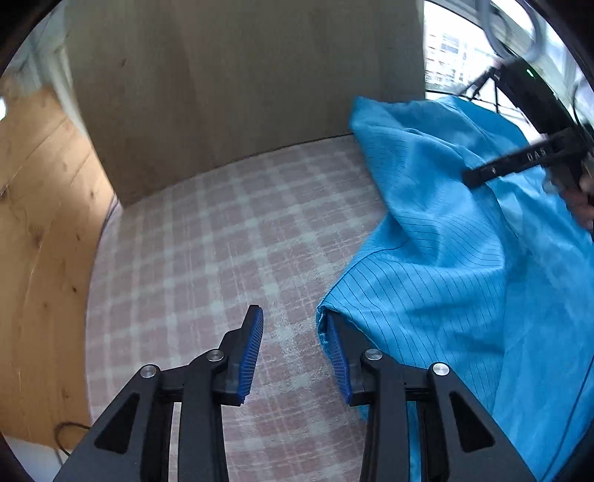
[INFO] the point at (x=196, y=283) camera range: 6.6 inches.
[INFO] depth to the point at (x=295, y=310): 6.3 inches.
[INFO] the point at (x=317, y=195) camera depth: 8.6 inches.
[INFO] range to the point at (x=271, y=379): 5.3 inches.
[INFO] the point at (x=154, y=162) depth value: 9.3 inches.
[INFO] farther-by the point at (x=172, y=219) vs the point at (x=310, y=307): 1.5 inches.
